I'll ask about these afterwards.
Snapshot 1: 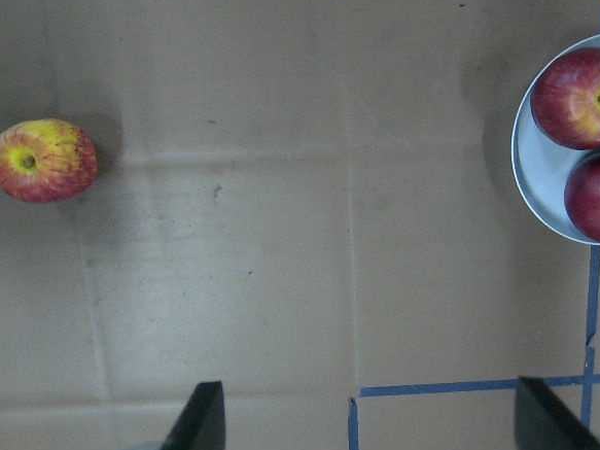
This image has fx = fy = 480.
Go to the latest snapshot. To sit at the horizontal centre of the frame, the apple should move right.
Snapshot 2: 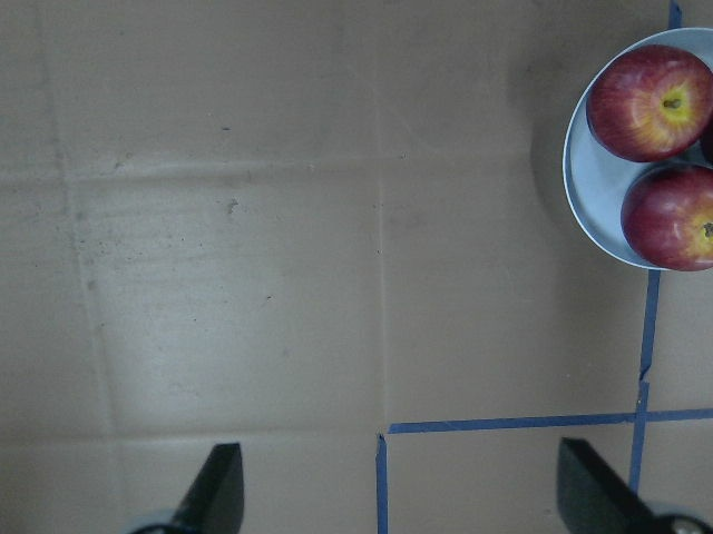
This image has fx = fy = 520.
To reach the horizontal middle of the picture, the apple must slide left.
